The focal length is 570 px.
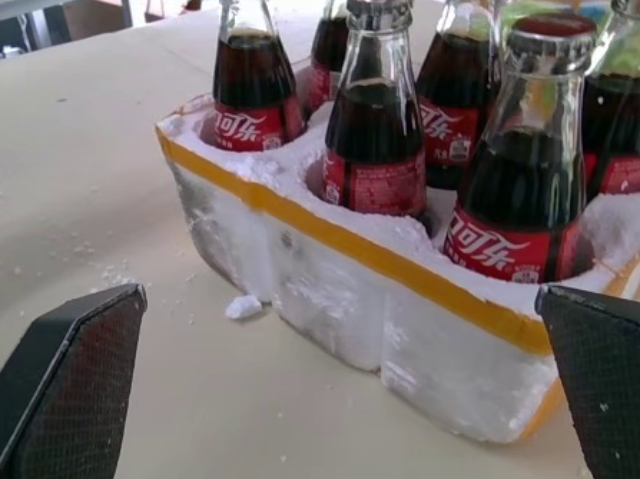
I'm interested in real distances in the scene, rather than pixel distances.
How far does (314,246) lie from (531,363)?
106 millimetres

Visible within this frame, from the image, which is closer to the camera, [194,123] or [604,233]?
[604,233]

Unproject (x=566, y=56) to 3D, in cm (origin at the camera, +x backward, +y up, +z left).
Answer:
(-19.4, 5.9, -7.9)

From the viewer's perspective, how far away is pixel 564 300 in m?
0.100

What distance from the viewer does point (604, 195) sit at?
0.872 feet

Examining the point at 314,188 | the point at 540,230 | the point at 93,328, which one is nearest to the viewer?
the point at 93,328

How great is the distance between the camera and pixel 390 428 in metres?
0.286

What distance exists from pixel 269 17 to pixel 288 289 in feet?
0.474

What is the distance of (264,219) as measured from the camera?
286mm

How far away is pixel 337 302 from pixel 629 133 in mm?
147

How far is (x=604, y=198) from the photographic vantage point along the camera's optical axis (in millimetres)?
263

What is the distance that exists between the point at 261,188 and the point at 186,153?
60 mm

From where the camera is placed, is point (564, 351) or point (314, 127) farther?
point (314, 127)

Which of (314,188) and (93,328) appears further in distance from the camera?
(314,188)

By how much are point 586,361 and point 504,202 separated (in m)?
0.130

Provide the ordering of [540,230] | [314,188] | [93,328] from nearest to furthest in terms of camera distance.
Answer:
[93,328] < [540,230] < [314,188]

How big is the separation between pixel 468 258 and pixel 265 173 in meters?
0.107

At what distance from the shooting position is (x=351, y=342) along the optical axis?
0.289 meters

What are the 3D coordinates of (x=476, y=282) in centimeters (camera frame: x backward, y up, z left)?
(-21.8, -1.6, -5.8)

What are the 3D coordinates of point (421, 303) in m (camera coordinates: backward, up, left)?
(-0.236, -0.026, -0.041)

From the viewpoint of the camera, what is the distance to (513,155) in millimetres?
211

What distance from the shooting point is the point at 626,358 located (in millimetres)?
81

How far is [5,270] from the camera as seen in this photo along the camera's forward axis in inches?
15.08
